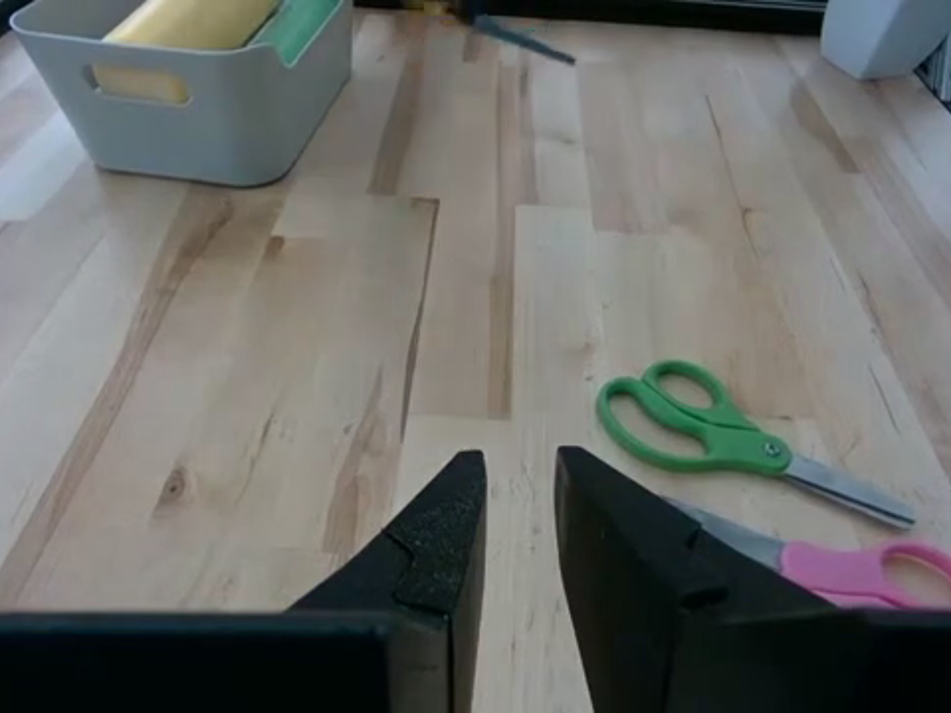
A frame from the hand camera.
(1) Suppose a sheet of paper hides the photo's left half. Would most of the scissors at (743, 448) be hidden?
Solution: no
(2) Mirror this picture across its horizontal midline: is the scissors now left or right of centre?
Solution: right
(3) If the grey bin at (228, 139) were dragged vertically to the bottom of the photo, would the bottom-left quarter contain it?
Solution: yes
